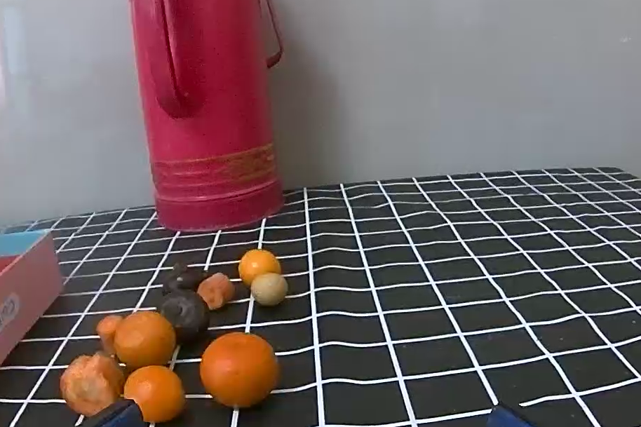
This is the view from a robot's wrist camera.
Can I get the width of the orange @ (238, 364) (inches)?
1.6
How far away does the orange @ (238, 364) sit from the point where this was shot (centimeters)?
26.2
